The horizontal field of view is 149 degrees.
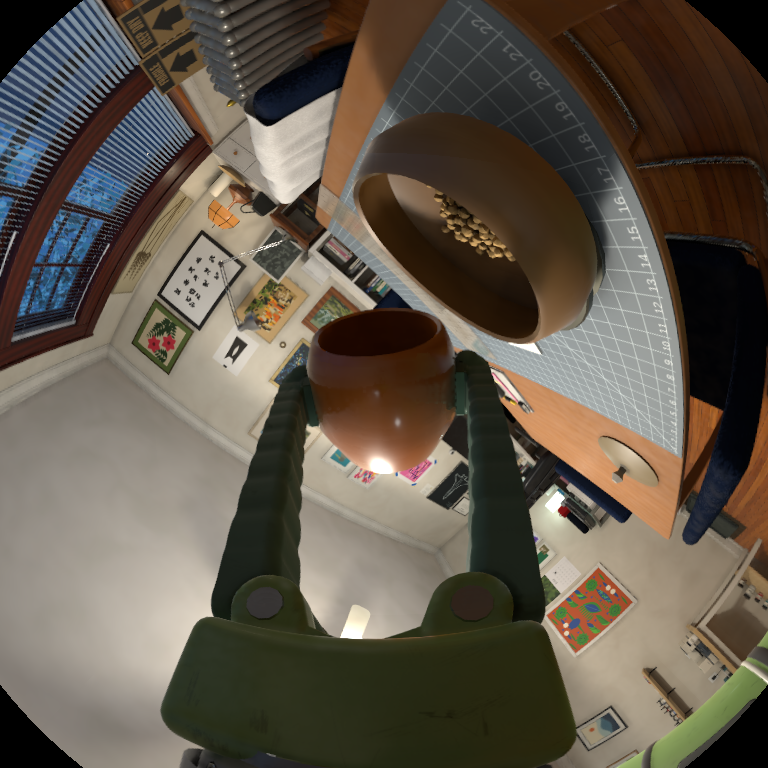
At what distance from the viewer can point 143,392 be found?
6.765 ft

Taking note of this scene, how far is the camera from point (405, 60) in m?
0.131

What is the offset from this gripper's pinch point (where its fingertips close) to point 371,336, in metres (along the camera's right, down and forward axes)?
(-0.012, -0.040, 0.018)

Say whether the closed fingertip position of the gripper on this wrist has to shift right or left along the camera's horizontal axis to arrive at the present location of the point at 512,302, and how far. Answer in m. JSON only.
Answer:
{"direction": "right", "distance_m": 0.124}

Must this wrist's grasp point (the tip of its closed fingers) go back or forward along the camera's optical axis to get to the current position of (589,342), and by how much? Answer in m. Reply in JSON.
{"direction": "forward", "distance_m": 0.082}

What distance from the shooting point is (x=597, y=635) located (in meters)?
1.531

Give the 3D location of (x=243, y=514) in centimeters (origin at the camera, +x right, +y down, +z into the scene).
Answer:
(-4.7, 4.4, 8.4)

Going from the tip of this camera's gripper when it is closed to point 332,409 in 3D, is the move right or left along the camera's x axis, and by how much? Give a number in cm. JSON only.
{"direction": "left", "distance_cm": 3.3}

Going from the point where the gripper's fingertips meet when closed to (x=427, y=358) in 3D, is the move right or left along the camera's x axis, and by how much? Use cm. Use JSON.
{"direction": "right", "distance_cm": 2.4}

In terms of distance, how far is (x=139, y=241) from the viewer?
55.98 inches

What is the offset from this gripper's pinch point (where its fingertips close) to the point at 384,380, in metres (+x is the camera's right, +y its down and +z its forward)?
(-0.001, -0.001, -0.072)

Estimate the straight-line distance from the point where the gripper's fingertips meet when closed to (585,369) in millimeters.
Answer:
342

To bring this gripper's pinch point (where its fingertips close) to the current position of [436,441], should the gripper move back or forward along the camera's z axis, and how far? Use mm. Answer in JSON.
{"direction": "back", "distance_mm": 32}

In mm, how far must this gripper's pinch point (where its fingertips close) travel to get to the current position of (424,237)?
163

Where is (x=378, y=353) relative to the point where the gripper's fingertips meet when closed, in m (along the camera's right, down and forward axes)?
(-0.006, -0.026, 0.028)

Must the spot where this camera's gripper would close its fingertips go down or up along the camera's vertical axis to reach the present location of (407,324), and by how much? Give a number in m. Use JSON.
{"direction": "up", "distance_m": 0.048}

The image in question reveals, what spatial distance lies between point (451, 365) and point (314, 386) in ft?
0.293

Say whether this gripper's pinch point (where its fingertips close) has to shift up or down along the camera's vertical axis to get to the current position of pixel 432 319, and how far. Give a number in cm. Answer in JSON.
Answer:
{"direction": "up", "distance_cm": 4.5}

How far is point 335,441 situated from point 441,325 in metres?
0.106

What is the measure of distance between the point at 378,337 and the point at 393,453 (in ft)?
0.358
